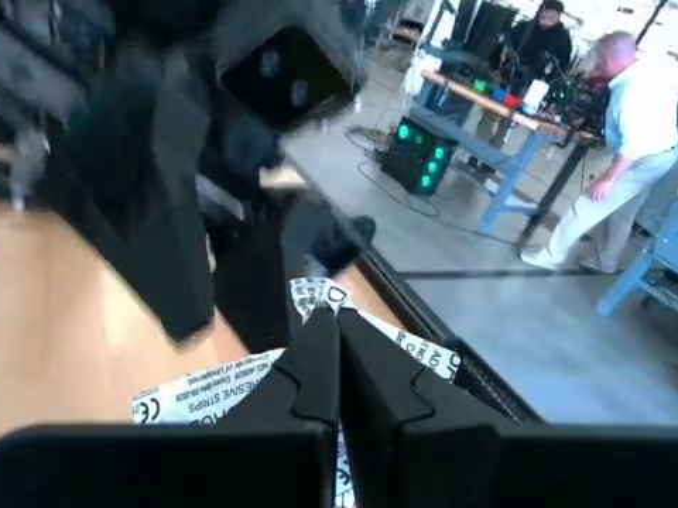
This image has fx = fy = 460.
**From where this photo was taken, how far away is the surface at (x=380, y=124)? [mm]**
About 4515 mm from the camera.

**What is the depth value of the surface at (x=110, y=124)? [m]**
Close to 0.133 m.

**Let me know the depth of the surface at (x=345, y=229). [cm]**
Roughly 21.9 cm.

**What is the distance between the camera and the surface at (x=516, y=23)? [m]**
That's 3.471 m.

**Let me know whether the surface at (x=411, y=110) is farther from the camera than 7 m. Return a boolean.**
False

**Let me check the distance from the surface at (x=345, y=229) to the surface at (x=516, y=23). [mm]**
I'd say 3880 mm.

